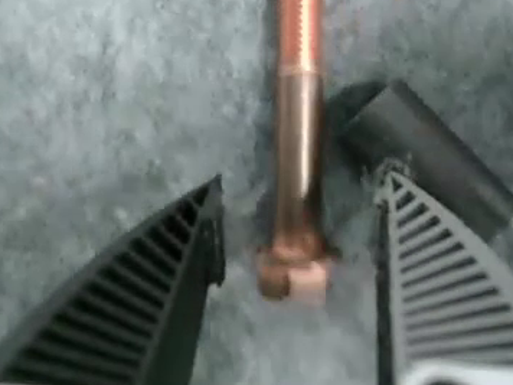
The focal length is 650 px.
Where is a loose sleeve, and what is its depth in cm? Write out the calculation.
Location: (422, 149)
Opposite edges: (359, 104), (491, 236)
Span in pixels = √((491 - 359)² + (236 - 104)²) = 187 px
Real span ≈ 3.4 cm
Depth = focal length · real span / span in pixels = 650 · 3.4 / 187 = 11.8 cm
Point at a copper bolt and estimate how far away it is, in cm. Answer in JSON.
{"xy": [299, 46], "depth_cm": 13.0}
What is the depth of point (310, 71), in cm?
13.0
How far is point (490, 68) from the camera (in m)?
0.13
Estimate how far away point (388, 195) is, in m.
0.11
